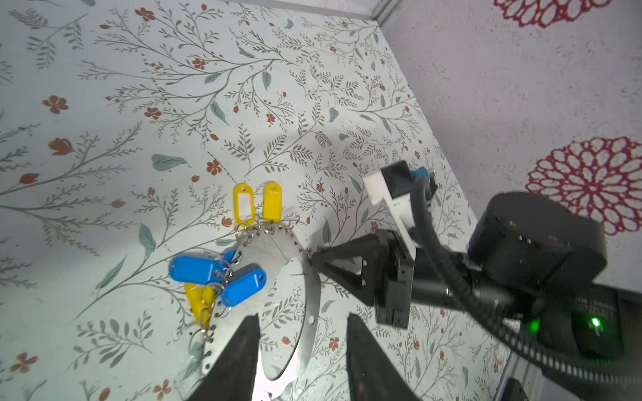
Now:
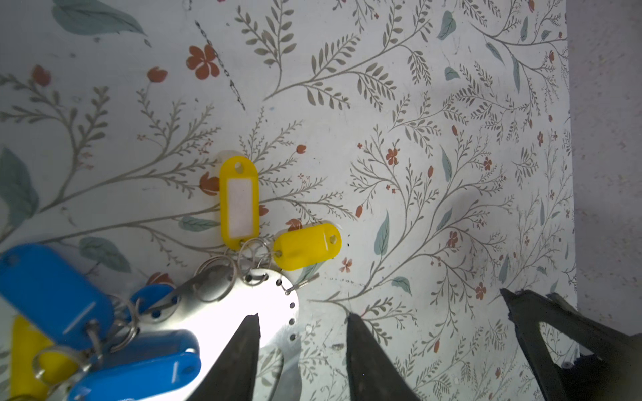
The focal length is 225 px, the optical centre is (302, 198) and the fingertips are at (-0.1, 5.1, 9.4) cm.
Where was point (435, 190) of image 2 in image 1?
[353, 200]
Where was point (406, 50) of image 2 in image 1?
[313, 133]
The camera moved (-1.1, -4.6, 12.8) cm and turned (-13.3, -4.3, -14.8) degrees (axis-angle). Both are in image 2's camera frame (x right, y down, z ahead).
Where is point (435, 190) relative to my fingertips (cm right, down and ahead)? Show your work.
In image 1: (353, 200)
Lens distortion: small
Corrected for the turn = (353, 200) rotated by (13.3, 4.3, 14.8) degrees = (377, 163)
Shift in x = 377 - 435 = -58 px
Pixels from centre = 377 - 302 = 75 px
Depth = (focal length * move right - pixels from centre * move ahead) / shift = (225 * (-1.1) - 75 * 12.8) / (-58) = (-247.5 - 960) / (-58) = -1207.5 / (-58) = 20.8 cm
Right of the camera ≈ 12.4 cm
Down from the camera ≈ -0.7 cm
Offset = (right, down, depth) - fingertips = (12.4, -0.7, 20.8) - (-0.1, 5.1, 9.4) = (12.5, -5.8, 11.4) cm
If I closed now, would that point be between the fingertips? no
